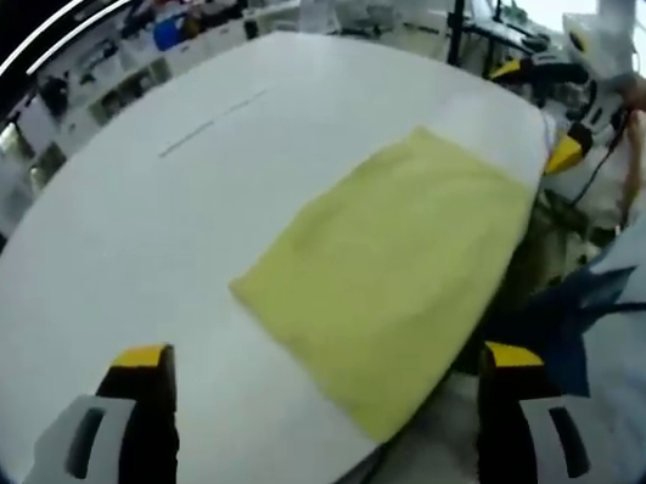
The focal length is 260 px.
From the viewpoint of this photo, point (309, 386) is 20 centimeters away.
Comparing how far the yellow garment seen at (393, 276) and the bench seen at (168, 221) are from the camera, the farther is the bench.
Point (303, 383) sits 21 centimeters from the camera.
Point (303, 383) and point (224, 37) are 259 centimeters apart.
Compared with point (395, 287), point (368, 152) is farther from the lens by 12 centimeters.
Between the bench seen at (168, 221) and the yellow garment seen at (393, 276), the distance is 31 centimeters.
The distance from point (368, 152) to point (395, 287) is 21 centimeters.
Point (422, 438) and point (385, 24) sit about 378 centimeters from each other.
